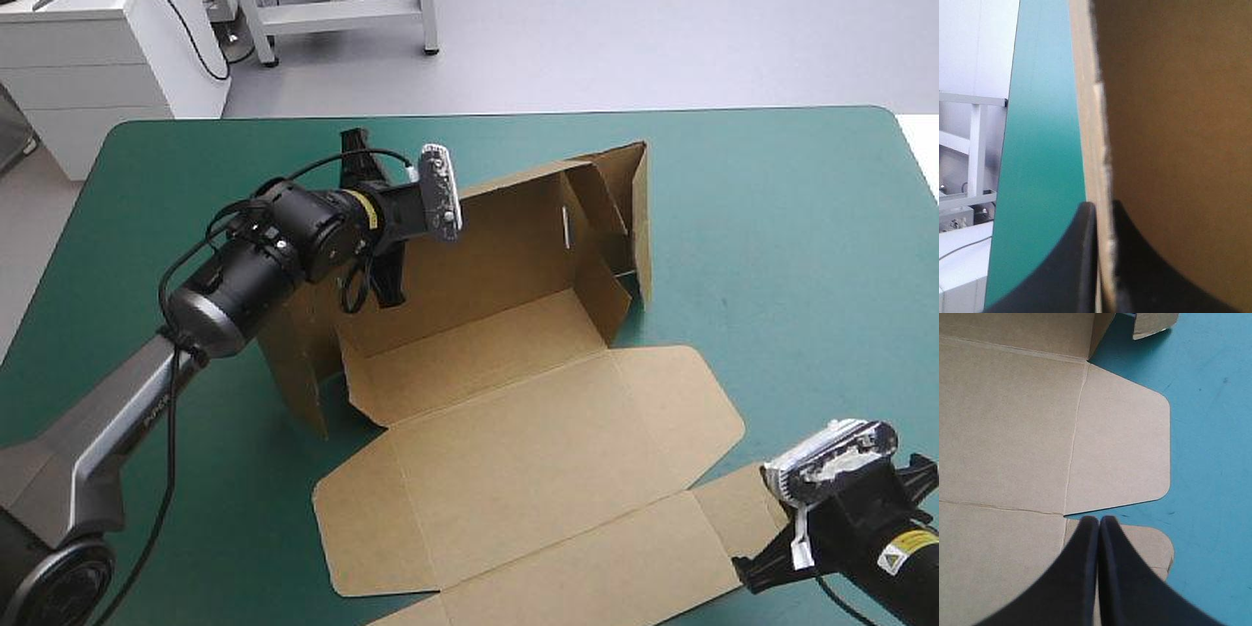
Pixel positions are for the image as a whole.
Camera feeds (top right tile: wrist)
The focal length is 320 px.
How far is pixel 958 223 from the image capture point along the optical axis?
210.4cm

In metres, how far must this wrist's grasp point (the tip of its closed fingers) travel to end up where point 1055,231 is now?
0.34

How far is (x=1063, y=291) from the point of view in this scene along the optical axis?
0.07 metres

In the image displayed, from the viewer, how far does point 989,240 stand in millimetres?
1709

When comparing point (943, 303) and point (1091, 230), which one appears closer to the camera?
point (1091, 230)

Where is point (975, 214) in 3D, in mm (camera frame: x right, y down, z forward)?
(-797, 381, 2181)

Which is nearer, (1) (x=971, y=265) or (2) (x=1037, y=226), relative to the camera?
(2) (x=1037, y=226)

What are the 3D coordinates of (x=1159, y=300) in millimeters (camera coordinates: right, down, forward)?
(12, 27, 62)

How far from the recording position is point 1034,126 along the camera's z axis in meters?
0.47

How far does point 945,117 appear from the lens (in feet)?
8.45

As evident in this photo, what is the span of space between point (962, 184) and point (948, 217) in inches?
17.50

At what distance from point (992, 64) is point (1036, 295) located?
7.296ft

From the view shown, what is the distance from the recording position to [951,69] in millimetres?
2502

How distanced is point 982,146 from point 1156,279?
1.97 m

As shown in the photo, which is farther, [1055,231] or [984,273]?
[984,273]

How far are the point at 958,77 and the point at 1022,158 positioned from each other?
2216 mm

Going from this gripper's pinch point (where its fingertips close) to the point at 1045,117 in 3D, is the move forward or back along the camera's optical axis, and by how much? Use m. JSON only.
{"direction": "forward", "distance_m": 0.334}

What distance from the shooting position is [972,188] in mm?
1961

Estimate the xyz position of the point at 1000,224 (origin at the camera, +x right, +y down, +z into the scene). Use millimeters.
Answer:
(-159, 113, 548)

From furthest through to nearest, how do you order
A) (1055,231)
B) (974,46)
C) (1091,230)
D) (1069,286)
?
(974,46) > (1055,231) > (1091,230) > (1069,286)

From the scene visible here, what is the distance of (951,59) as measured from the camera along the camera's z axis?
2498 mm

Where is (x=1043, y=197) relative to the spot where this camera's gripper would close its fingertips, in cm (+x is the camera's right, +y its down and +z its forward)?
(-7.7, 3.3, 34.3)

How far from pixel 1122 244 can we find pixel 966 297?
4.794ft

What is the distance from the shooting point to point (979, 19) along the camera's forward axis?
219.6 cm

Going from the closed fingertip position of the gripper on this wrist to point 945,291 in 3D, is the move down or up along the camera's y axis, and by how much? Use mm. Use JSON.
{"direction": "down", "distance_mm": 487}

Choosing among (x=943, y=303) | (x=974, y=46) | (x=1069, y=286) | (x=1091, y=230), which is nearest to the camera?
(x=1069, y=286)

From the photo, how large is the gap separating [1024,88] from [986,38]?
1886 millimetres
